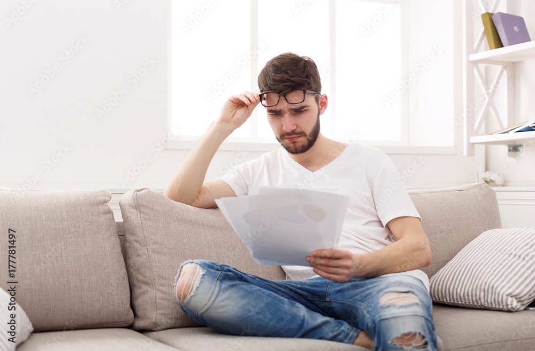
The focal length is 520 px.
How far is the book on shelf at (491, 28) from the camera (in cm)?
284.6
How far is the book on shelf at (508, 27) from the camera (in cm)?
280.3
